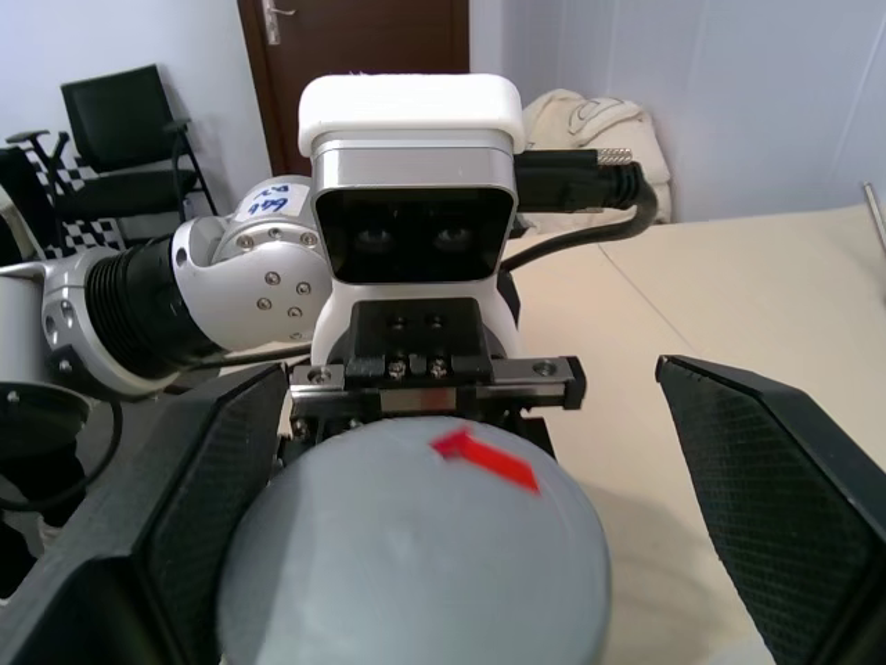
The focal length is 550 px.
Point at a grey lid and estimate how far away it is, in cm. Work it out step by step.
Location: (385, 553)
Edges: (234, 541), (604, 541)
Size in pixels = 604 - 234 = 370 px
Physical size ≈ 5.0 cm
Distance from the camera = focal length * physical size / size in pixels = 550 * 5.0 / 370 = 7.4 cm
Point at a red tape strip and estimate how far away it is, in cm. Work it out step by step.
Location: (457, 446)
Edges: (441, 438), (533, 473)
Size in pixels = sqrt((533 - 441)^2 + (473 - 438)^2) = 98 px
Physical size ≈ 1.4 cm
Distance from the camera = focal length * physical size / size in pixels = 550 * 1.4 / 98 = 7.9 cm
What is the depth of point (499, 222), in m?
0.125
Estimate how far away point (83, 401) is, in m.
0.260
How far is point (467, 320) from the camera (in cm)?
14.9
